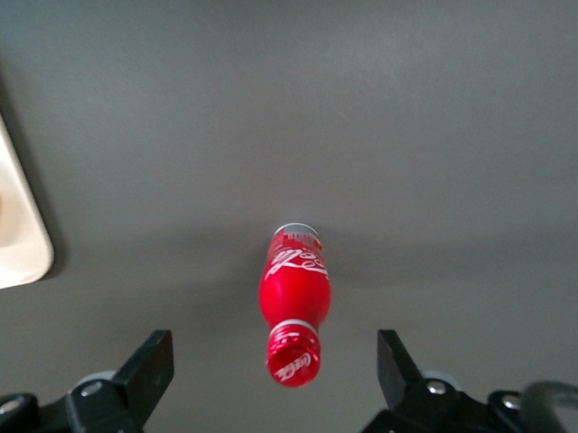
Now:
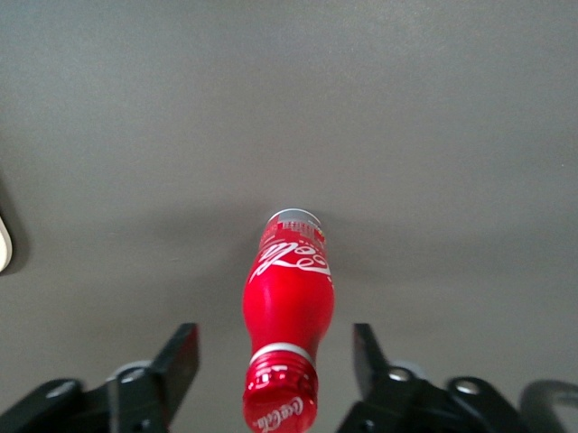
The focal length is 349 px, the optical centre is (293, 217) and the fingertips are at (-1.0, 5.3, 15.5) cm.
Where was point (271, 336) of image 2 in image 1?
[284, 315]
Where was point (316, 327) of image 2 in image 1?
[318, 311]
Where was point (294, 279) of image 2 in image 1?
[301, 276]
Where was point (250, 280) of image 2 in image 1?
[265, 277]
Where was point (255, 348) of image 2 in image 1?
[272, 325]
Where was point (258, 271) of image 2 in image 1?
[272, 271]
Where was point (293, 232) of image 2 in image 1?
[297, 241]
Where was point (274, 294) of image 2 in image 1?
[285, 287]
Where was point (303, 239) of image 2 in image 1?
[306, 247]
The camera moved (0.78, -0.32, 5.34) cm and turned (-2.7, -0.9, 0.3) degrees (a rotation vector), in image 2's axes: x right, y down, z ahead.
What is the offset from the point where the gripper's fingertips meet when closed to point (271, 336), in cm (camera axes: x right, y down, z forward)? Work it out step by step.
Match in image 1: (284, 315)
Lens distortion: small
Without the rotation = (284, 315) rotated by (2.7, 0.9, -0.3) degrees = (290, 297)
Disparity in y = 297 − 336 = -39 px
Pixels from centre = 297 − 217 = 80 px
Depth = (focal length × move down − pixels from centre × move ahead) / disparity = (349 × (-0.32) − 80 × 5.34) / (-39) = (-111.68 − 427.2) / (-39) = -538.88 / (-39) = 13.8 cm
Right of the camera = (x − centre x) × depth / focal length = (271 − 293) × 13.8 / 349 = -0.9 cm
Down from the camera = (y − centre y) × depth / focal length = (336 − 217) × 13.8 / 349 = 4.7 cm
From the fingertips = (right, down, depth) − fingertips = (-0.9, 4.7, 13.8) − (-1.0, 5.3, 15.5) = (0.1, -0.6, -1.7) cm
Between the fingers? yes
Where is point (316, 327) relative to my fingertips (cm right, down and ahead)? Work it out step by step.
Match in image 1: (318, 311)
Lens distortion: small
Without the rotation = (318, 311) rotated by (2.7, 0.9, -0.3) degrees = (324, 294)
Disparity in y = 294 − 327 = -33 px
Pixels from centre = 294 − 217 = 77 px
Depth = (focal length × move down − pixels from centre × move ahead) / disparity = (349 × (-0.32) − 77 × 5.34) / (-33) = (-111.68 − 411.18) / (-33) = -522.86 / (-33) = 15.8 cm
Right of the camera = (x − centre x) × depth / focal length = (316 − 293) × 15.8 / 349 = 1.0 cm
Down from the camera = (y − centre y) × depth / focal length = (327 − 217) × 15.8 / 349 = 5.0 cm
From the fingertips = (right, down, depth) − fingertips = (1.0, 5.0, 15.8) − (-1.0, 5.3, 15.5) = (2.0, -0.3, 0.3) cm
Between the fingers? maybe
